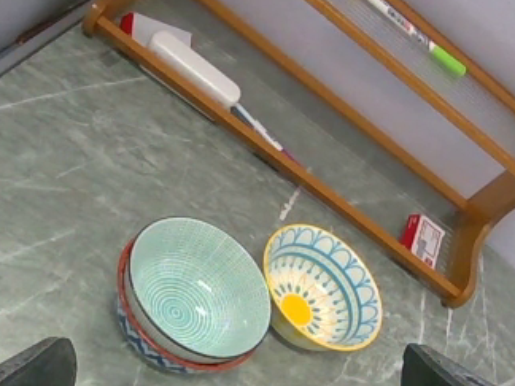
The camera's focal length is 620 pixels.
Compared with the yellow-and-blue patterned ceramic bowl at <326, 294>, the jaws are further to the left in the image.
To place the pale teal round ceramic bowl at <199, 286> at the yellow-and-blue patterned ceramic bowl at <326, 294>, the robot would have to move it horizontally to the right in the image.
